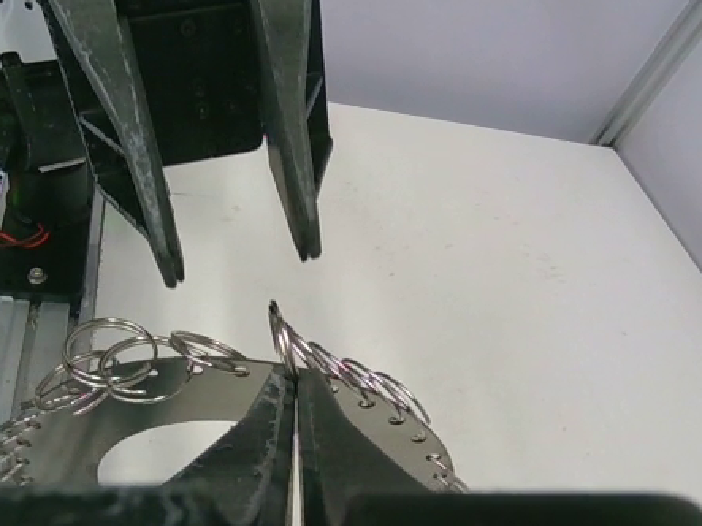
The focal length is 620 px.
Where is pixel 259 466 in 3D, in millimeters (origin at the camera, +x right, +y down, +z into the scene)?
(-13, 29, 85)

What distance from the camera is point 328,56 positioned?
816 mm

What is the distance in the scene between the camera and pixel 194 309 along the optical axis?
502 mm

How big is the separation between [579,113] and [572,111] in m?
0.011

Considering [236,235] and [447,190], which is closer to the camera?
[236,235]

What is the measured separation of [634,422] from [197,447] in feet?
1.312

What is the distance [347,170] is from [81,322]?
1.154ft

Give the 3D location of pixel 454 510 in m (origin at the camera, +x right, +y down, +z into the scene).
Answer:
(0.006, 0.014, 0.033)

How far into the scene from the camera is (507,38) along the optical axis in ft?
2.786

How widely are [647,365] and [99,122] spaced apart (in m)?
0.601

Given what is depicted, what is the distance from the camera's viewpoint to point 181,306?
0.500 meters

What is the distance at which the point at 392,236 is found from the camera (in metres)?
0.648

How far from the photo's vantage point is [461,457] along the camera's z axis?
0.488 meters

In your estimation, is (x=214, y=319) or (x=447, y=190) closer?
(x=214, y=319)

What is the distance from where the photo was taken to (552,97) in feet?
3.059

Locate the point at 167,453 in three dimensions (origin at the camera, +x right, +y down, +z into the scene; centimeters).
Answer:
(-12.7, 13.2, 40.9)

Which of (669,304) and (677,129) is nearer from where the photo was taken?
(669,304)

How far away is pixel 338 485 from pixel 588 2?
0.889 meters

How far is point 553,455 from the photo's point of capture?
1.699ft

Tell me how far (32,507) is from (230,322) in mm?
482

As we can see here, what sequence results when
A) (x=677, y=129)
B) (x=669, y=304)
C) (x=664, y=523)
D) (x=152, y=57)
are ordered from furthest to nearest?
(x=677, y=129)
(x=669, y=304)
(x=152, y=57)
(x=664, y=523)

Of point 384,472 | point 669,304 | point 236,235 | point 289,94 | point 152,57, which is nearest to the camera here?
point 384,472

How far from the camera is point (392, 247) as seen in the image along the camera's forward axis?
2.086 ft
